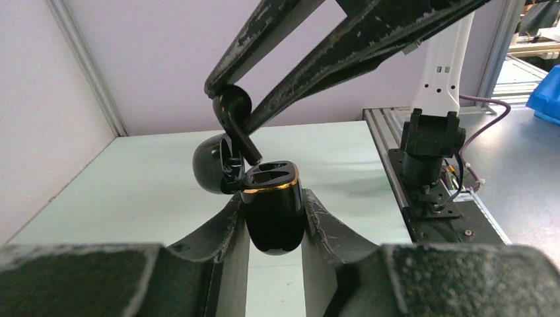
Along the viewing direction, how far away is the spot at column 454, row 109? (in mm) 415 mm
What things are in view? Robot grippers, a glossy black object, a white table, a metal rail, something blue
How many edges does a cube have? A cube has twelve edges.
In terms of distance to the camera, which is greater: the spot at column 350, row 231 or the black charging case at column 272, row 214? The black charging case at column 272, row 214
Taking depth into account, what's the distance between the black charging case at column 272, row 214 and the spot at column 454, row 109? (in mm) 408 mm
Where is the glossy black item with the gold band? It is between the gripper fingers at the bottom of the view, above the white table.
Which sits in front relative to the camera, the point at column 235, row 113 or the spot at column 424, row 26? The spot at column 424, row 26
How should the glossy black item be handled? Grip it gently to avoid scratches
